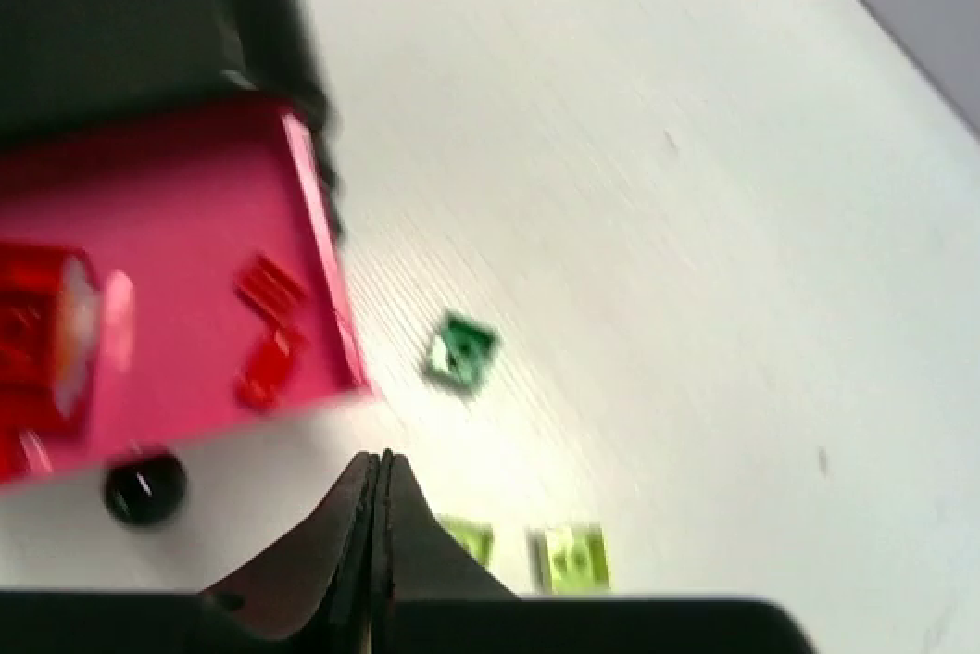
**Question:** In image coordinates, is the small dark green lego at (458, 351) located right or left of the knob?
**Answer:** right

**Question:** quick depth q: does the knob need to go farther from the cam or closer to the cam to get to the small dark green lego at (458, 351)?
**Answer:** farther

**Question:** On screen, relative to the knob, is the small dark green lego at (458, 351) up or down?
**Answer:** up

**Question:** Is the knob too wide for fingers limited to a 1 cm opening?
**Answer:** Yes

